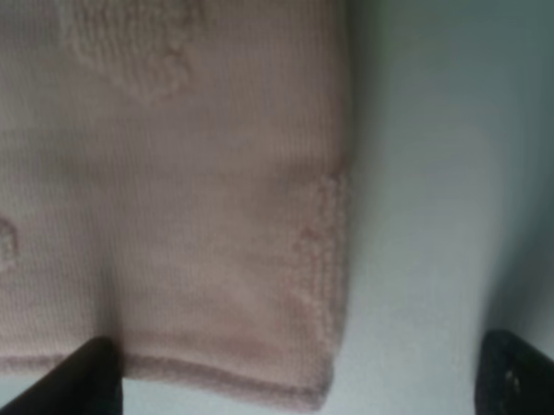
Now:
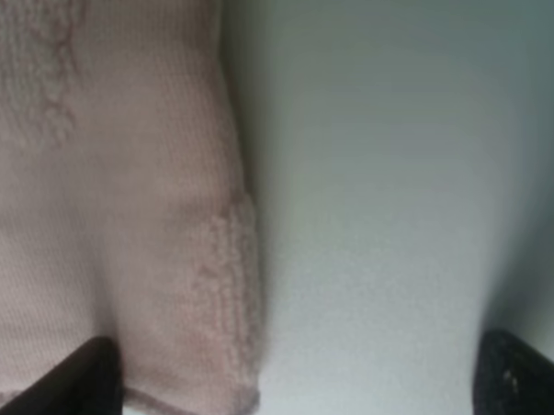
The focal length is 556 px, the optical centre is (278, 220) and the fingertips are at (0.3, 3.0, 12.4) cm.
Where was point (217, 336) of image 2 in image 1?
[314, 301]
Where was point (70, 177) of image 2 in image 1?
[175, 130]
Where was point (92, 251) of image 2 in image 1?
[184, 211]
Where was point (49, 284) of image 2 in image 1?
[132, 243]
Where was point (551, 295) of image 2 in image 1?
out of view
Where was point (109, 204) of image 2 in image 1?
[211, 161]
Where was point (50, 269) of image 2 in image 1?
[136, 227]
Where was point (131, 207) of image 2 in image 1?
[236, 166]
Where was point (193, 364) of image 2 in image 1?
[286, 331]
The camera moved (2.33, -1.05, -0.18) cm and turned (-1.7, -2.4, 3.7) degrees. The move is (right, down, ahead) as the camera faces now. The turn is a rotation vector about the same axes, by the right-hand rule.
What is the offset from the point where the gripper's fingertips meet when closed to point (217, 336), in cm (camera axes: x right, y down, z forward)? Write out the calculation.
Match in image 1: (314, 301)
Lens distortion: small
Corrected for the turn = (314, 301) rotated by (1.7, 2.4, -3.7) degrees = (342, 281)
Shift in x = 342 - 217 = 125 px
Pixels from centre = 342 - 278 = 64 px
Depth = (focal length * move right - pixels from centre * move ahead) / shift = (556 * 2.33 - 64 * (-0.18)) / 125 = (1295.48 - (-11.52)) / 125 = 1307 / 125 = 10.5 cm
Right of the camera = (x - centre x) * depth / focal length = (217 - 278) * 10.5 / 556 = -1.2 cm
Down from the camera = (y - centre y) * depth / focal length = (336 - 220) * 10.5 / 556 = 2.2 cm
Offset = (right, down, depth) - fingertips = (-1.2, 2.2, 10.5) - (0.3, 3.0, 12.4) = (-1.5, -0.8, -1.9) cm
Between the fingers? maybe
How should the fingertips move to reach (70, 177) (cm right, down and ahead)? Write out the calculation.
Match in image 1: (175, 130)
Lens distortion: small
Corrected for the turn = (175, 130) rotated by (1.7, 2.4, -3.7) degrees = (192, 120)
Shift in x = 192 - 70 = 122 px
Pixels from centre = 192 - 278 = -86 px
Depth = (focal length * move right - pixels from centre * move ahead) / shift = (556 * 2.33 - (-86) * (-0.18)) / 122 = (1295.48 - 15.48) / 122 = 1280 / 122 = 10.5 cm
Right of the camera = (x - centre x) * depth / focal length = (70 - 278) * 10.5 / 556 = -3.9 cm
Down from the camera = (y - centre y) * depth / focal length = (177 - 220) * 10.5 / 556 = -0.8 cm
Offset = (right, down, depth) - fingertips = (-3.9, -0.8, 10.5) - (0.3, 3.0, 12.4) = (-4.2, -3.8, -1.9) cm
Between the fingers? no
